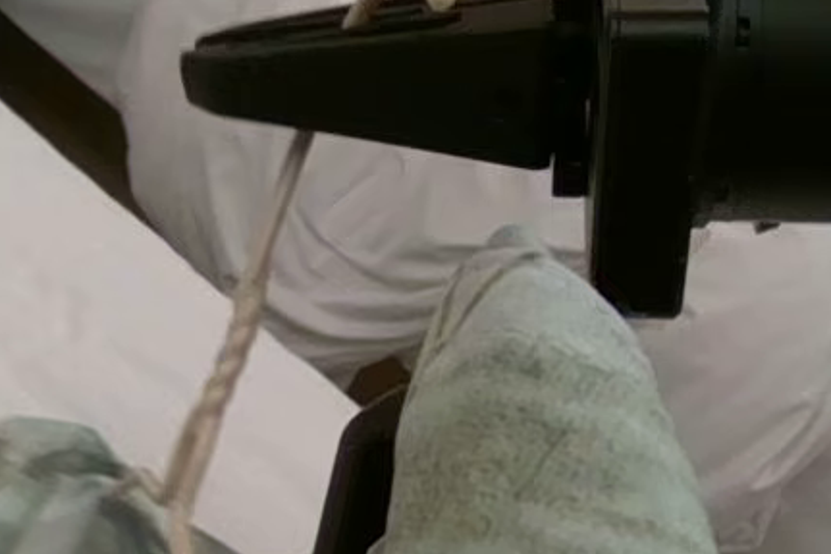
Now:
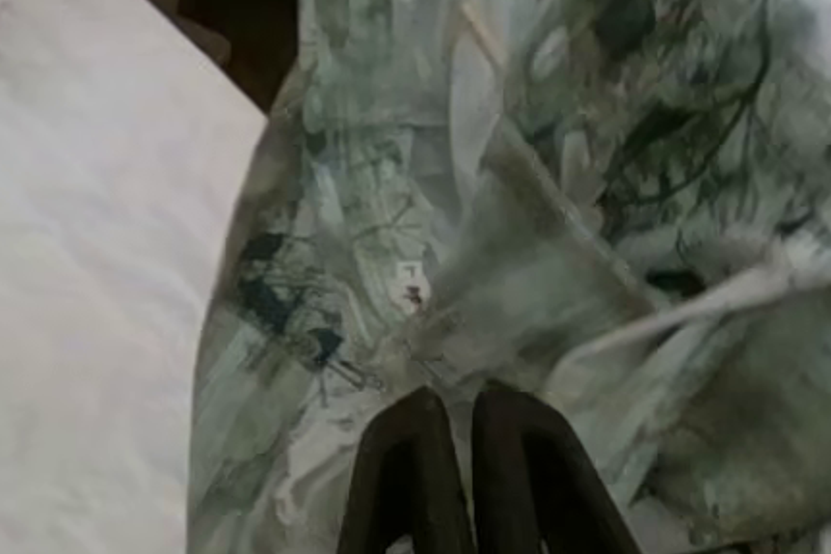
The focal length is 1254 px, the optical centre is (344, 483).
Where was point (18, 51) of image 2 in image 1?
out of view
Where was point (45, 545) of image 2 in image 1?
out of view
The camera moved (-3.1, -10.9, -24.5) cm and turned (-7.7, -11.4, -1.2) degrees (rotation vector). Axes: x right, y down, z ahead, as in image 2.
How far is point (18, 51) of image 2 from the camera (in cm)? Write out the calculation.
Same point in image 1: out of view, so can't triangulate
Estimated depth ≈ 112.5 cm
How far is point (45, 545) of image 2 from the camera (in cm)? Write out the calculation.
Same point in image 1: out of view, so can't triangulate
Estimated depth ≈ 79.1 cm
